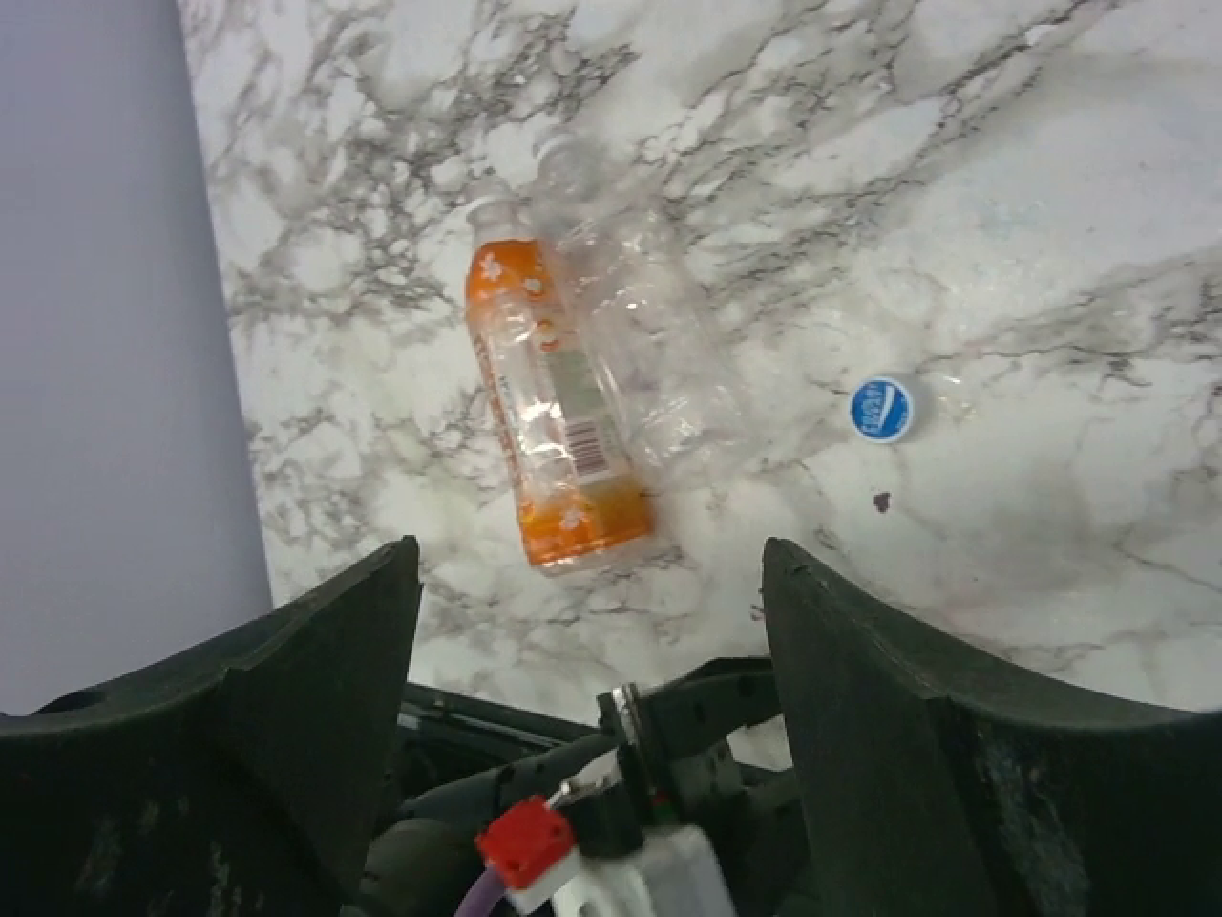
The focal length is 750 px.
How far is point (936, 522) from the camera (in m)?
0.318
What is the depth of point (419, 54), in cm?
50.2
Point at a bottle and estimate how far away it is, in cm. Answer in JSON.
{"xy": [631, 295], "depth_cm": 41.0}
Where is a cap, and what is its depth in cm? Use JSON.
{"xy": [884, 409], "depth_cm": 31.1}
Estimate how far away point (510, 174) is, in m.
0.459
